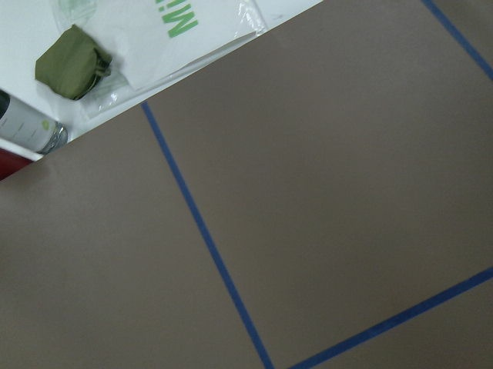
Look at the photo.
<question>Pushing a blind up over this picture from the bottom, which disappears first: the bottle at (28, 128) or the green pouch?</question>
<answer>the bottle</answer>
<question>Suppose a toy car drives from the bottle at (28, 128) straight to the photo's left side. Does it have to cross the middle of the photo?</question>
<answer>no</answer>
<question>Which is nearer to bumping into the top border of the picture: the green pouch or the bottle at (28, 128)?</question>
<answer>the green pouch</answer>
